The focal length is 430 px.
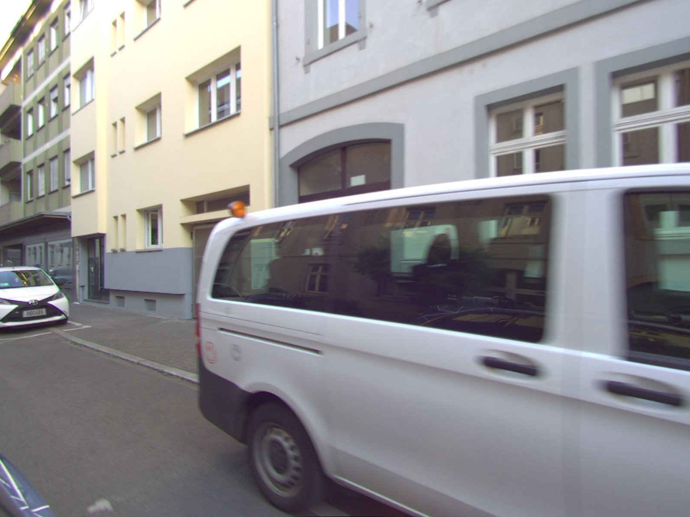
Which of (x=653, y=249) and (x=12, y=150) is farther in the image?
(x=12, y=150)

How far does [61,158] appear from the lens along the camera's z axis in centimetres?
1726

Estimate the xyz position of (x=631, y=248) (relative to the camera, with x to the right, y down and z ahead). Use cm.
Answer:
(98, -3, 146)

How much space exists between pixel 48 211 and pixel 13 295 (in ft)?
34.4

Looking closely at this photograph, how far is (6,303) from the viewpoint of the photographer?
31.2 ft

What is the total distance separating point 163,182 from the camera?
1123cm

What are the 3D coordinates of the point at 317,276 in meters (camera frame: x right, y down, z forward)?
(-0.15, 0.09, 2.35)

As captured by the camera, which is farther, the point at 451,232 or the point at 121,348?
the point at 121,348

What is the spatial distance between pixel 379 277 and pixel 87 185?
1572cm

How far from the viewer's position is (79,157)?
14.8 metres

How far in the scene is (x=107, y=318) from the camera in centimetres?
1142

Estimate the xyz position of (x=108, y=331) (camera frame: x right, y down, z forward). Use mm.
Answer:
(-5235, 1582, 9572)

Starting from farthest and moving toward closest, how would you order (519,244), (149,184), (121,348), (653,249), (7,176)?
(7,176)
(121,348)
(149,184)
(519,244)
(653,249)

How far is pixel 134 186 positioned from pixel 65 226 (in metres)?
6.56

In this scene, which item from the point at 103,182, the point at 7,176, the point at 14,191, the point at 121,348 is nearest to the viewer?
the point at 121,348

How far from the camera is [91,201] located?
1401 centimetres

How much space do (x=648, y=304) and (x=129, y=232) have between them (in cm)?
1340

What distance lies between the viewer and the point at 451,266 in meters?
1.84

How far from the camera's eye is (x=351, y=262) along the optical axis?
218cm

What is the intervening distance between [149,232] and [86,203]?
3.57m

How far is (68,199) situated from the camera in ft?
54.7

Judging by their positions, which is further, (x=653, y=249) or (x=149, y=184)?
(x=149, y=184)

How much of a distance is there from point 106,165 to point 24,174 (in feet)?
35.8
